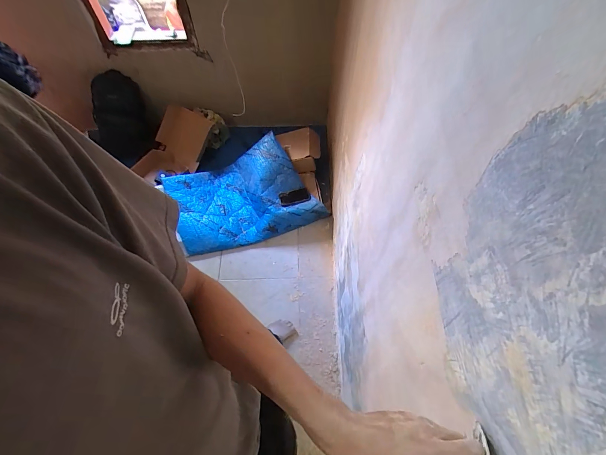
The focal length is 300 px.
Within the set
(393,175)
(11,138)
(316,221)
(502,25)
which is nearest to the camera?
(11,138)

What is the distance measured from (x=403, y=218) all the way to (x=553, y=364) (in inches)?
13.33

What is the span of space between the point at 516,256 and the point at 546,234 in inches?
1.42

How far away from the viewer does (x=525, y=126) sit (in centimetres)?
25.0

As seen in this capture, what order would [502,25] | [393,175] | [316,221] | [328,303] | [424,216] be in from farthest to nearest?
[316,221] > [328,303] > [393,175] > [424,216] > [502,25]

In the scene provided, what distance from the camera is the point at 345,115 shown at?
1.465 meters

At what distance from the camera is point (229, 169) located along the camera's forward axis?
5.790 ft

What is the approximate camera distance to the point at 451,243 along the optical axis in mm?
369

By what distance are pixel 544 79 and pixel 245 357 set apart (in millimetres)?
367

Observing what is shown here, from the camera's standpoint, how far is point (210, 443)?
1.176ft

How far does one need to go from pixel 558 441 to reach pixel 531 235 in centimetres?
14.8

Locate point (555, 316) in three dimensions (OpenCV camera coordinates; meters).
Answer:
(0.182, 0.064, 0.218)

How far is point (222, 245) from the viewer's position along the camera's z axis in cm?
158.9

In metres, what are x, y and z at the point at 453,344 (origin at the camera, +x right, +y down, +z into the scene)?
(0.179, 0.140, 0.363)

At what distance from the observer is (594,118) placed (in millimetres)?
192

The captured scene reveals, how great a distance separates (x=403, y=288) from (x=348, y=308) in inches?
25.17

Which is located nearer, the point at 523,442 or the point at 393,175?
the point at 523,442

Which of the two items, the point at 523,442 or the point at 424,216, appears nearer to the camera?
the point at 523,442

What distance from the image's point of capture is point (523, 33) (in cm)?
25.5

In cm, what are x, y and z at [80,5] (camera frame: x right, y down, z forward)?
(-111.9, -111.7, 153.0)

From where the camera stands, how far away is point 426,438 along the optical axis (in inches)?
10.47

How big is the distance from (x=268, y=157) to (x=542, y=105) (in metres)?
1.519
